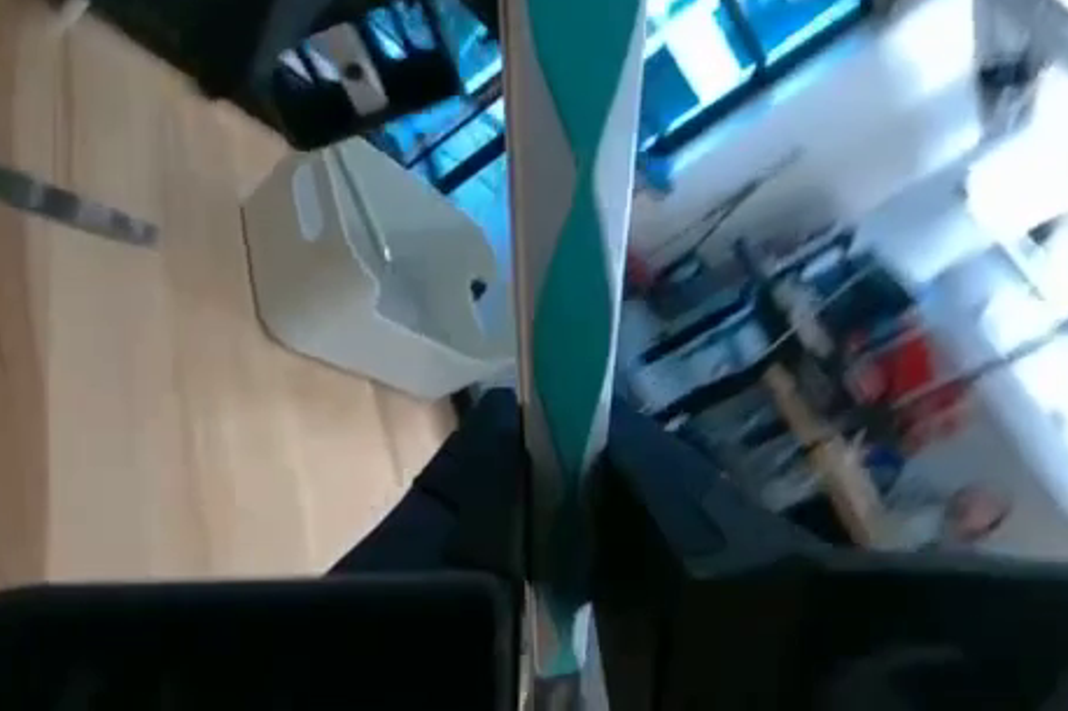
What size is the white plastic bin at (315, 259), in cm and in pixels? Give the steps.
Real size ≈ 20.2 cm
Edge pixels: (259, 185), (490, 374)
Size in pixels = √((490 − 259)² + (374 − 185)²) = 298 px
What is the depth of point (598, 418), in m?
0.08
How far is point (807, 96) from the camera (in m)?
4.44
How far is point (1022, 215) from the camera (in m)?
3.76
